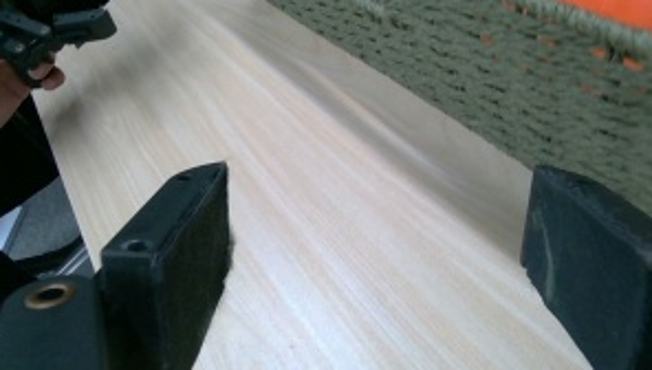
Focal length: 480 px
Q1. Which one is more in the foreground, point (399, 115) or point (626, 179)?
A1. Point (626, 179).

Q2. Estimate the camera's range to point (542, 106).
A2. Roughly 183 millimeters from the viewpoint.

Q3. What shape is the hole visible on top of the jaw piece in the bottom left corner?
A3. Round

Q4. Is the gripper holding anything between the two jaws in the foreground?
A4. No, nothing is between them.

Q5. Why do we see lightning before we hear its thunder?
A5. Light travels much faster through air than sound does.

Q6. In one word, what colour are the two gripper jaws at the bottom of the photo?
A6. Black

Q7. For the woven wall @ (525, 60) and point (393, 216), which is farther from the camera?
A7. That would be point (393, 216).

